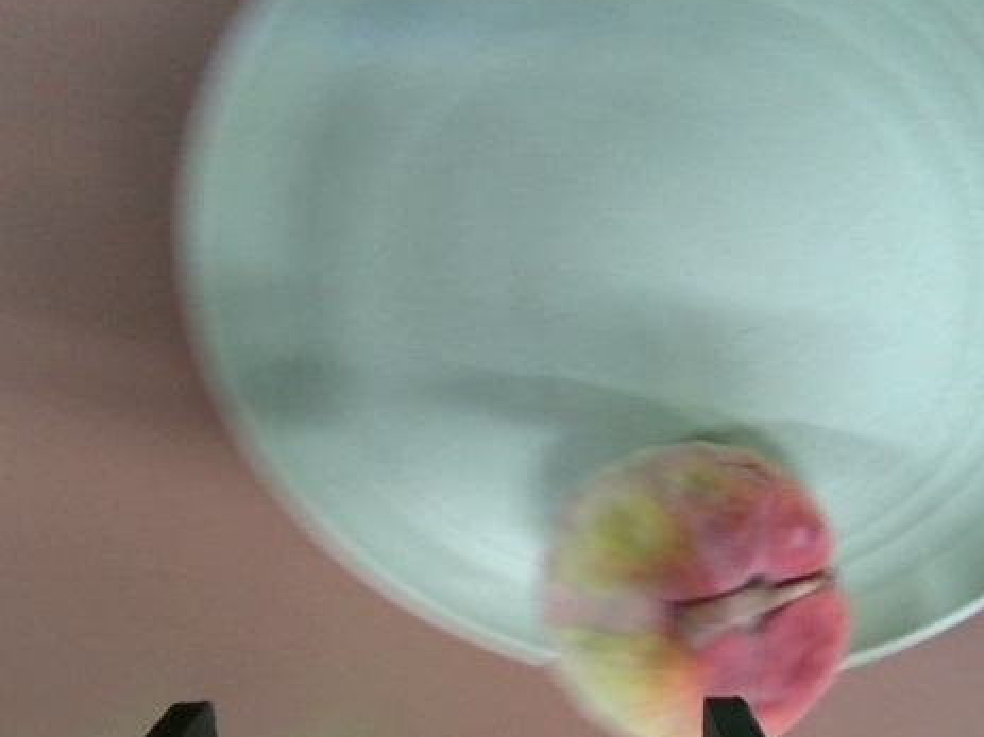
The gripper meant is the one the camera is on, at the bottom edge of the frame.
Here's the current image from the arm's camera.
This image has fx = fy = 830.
Operator: What is the Euclidean distance from the gripper fingertips to the plate near <681, 221> in inches?
Robot: ~4.7 inches
Operator: I'm aiming for the fruit near <696, 591>: left or right from here?
Robot: right
